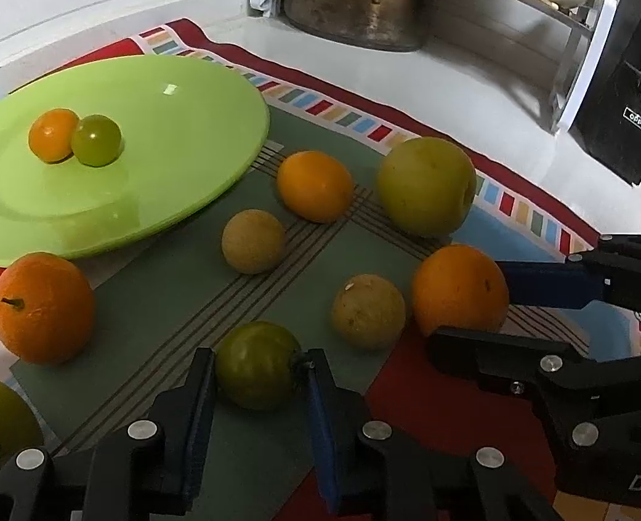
Nearer to camera: the small green fruit located at x=95, y=140, or the spot at pixel x=22, y=222?
Answer:
the spot at pixel x=22, y=222
I'd like the distance from the camera to the small orange fruit located at x=53, y=136.
Answer:
roughly 16.3 cm
How far does the large yellow-green apple located at x=424, y=185 lie from the point of view of this shot?
Answer:
roughly 15.9 cm
Depth reading at the spot at pixel x=542, y=298?
Answer:
roughly 13.9 cm
In terms of depth, which comes first from the camera: the spot at pixel x=337, y=483 or the spot at pixel x=229, y=441?
Answer:
the spot at pixel x=337, y=483
